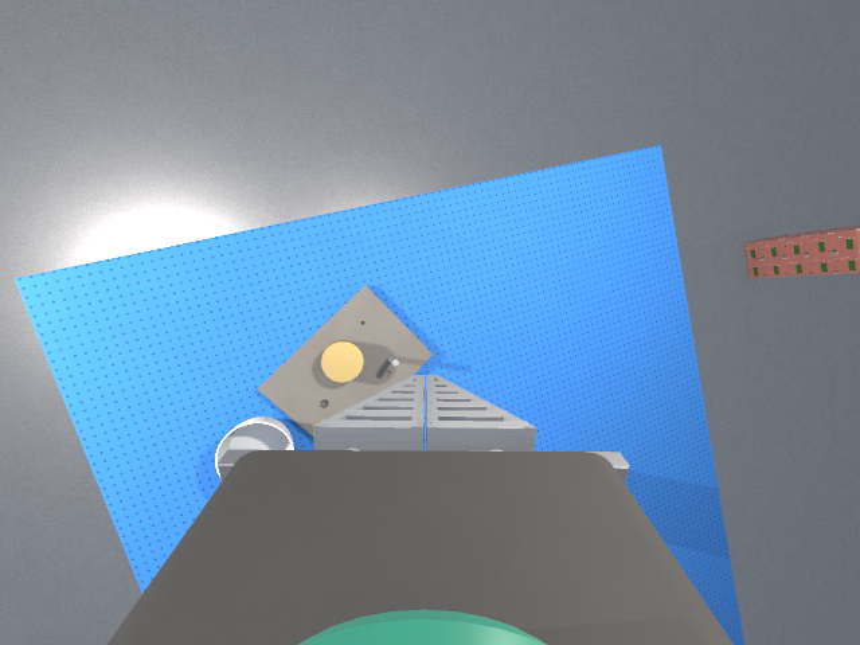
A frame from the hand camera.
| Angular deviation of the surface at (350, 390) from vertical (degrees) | 90 |
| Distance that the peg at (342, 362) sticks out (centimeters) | 2.1 |
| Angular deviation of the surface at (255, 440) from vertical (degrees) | 90 |
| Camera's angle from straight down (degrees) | 16 |
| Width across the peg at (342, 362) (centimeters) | 5.1 |
